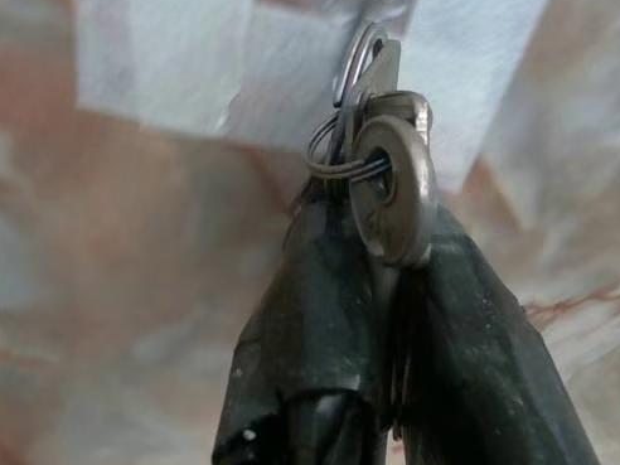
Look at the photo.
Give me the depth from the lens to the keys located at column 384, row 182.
approx. 7.4cm
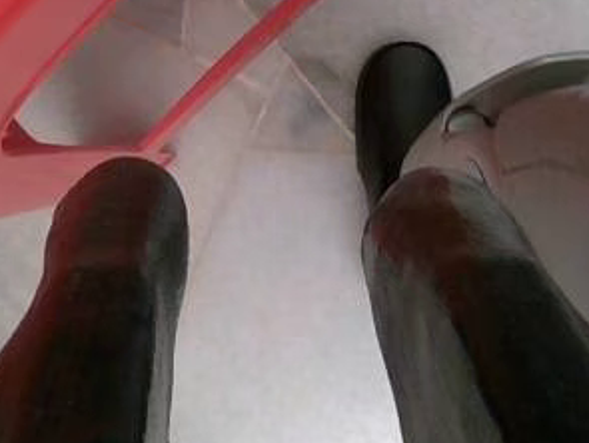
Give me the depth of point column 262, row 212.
approx. 64.4cm
